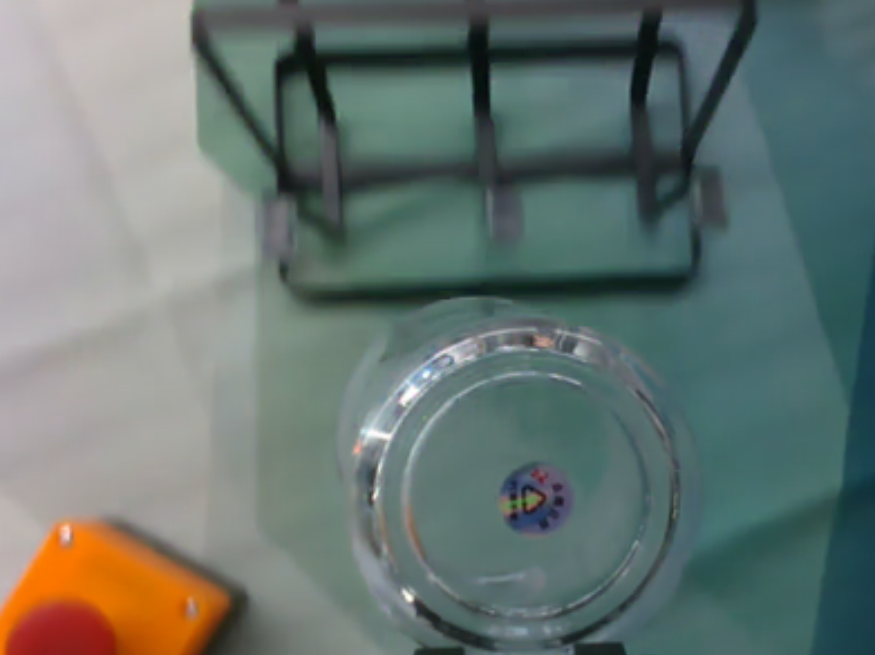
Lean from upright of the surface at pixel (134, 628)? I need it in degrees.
88°

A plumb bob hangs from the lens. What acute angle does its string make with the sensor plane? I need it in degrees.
79°

